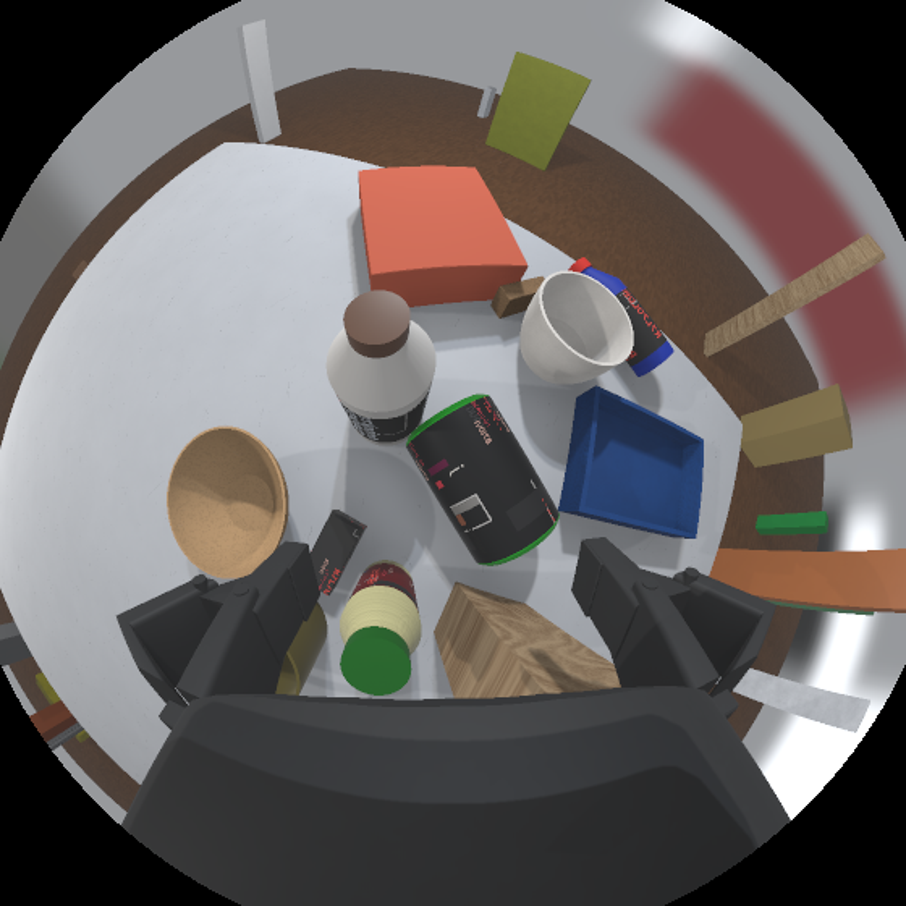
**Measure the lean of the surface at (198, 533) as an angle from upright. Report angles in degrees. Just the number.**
28

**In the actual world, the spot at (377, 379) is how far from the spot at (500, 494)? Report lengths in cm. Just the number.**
10.3

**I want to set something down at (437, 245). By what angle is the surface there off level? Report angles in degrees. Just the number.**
0

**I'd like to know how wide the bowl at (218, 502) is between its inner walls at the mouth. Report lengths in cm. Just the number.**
10.9

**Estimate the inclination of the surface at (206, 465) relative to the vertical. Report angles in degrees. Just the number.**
32

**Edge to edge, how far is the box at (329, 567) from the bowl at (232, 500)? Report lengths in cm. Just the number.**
2.5

